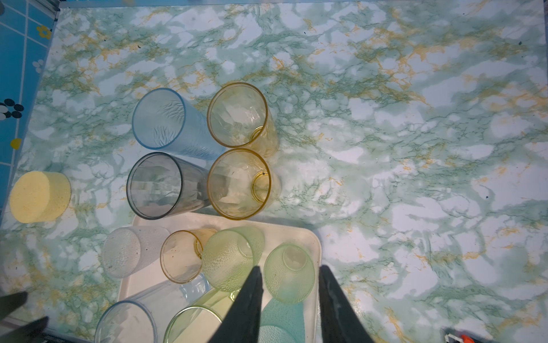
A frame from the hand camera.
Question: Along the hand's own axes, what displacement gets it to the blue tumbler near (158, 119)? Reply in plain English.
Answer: 0.197 meters to the left, 0.016 meters up and 0.234 meters forward, gripper frame.

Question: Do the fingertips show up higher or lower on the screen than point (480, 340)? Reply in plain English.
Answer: In the image, the fingertips appear higher than point (480, 340).

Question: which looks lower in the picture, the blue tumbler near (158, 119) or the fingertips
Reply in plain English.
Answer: The fingertips are lower in the picture.

